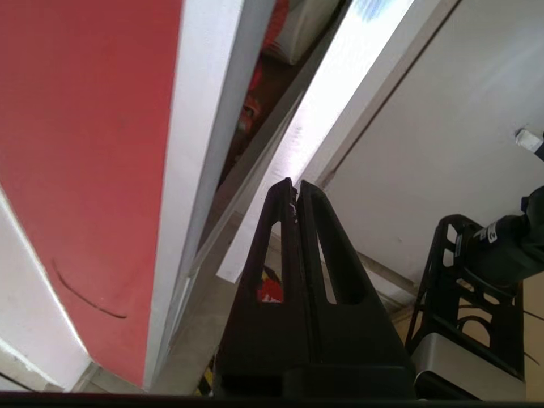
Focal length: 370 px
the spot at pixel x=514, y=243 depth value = 18.9 inches
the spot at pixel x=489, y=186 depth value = 38.7 inches
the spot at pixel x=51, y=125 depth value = 8.7 inches
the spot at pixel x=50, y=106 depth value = 8.3 inches
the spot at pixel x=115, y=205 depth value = 10.4 inches
